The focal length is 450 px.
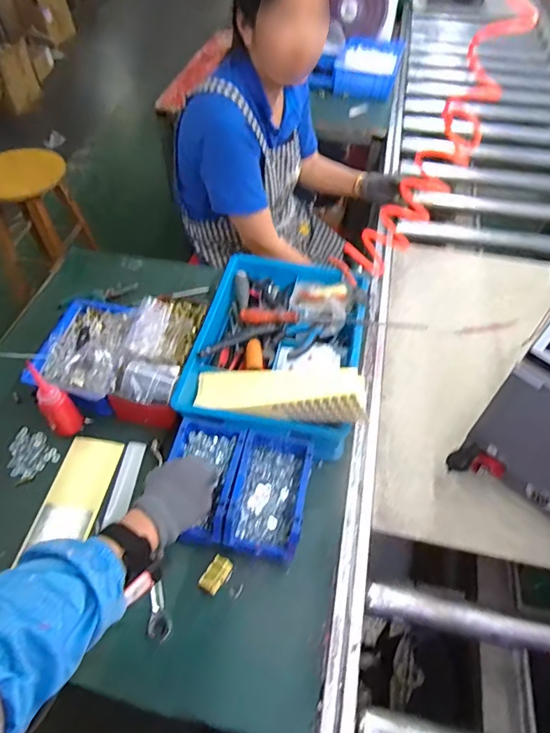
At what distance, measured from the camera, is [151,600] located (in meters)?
0.588

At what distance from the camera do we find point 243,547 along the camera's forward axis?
61.4 cm

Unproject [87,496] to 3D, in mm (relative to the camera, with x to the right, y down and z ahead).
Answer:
(-292, 203, 698)

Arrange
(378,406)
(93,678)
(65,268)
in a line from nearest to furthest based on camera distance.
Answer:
(93,678) < (378,406) < (65,268)

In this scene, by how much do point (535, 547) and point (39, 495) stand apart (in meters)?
0.764

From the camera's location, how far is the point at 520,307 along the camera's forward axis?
0.978 m

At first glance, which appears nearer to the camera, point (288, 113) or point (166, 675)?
point (166, 675)

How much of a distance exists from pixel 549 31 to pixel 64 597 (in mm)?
2920

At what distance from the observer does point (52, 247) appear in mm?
1486

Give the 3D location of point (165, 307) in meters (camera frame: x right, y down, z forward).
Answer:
(-0.205, -0.110, 0.836)

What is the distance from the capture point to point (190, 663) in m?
0.557

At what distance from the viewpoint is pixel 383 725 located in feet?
1.811

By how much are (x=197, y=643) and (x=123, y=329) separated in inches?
20.43

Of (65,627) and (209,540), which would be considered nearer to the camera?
(65,627)

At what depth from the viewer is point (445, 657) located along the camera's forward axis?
905mm

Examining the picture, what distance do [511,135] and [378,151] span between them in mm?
615

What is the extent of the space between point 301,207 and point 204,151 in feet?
1.548

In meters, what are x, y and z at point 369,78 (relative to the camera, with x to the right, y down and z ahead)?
(0.316, -0.962, 1.494)

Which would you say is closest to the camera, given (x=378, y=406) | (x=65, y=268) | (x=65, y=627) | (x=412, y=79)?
(x=65, y=627)

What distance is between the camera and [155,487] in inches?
21.38

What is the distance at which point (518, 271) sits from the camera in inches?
41.78

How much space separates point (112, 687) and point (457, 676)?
0.652 meters

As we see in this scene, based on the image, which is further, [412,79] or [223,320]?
[412,79]
